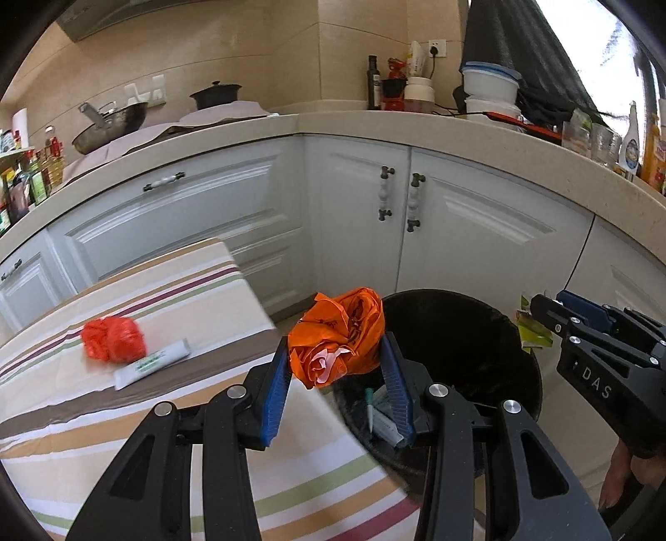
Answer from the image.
Estimate where the white tube is relative to the camera in 3D, returning x, y, z in inches with axes x right, y down, z forward. (-6.4, 2.9, 6.9)
